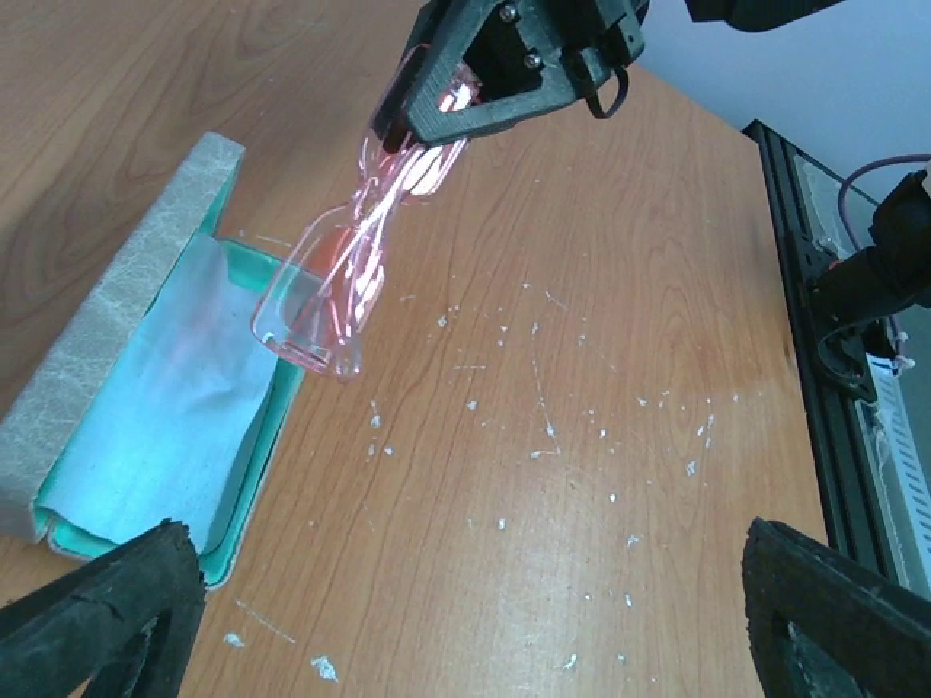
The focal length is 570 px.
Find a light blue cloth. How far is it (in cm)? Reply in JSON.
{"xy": [160, 450], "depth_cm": 23.8}
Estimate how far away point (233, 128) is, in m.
0.350
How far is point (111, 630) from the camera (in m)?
0.071
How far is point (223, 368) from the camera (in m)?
0.268
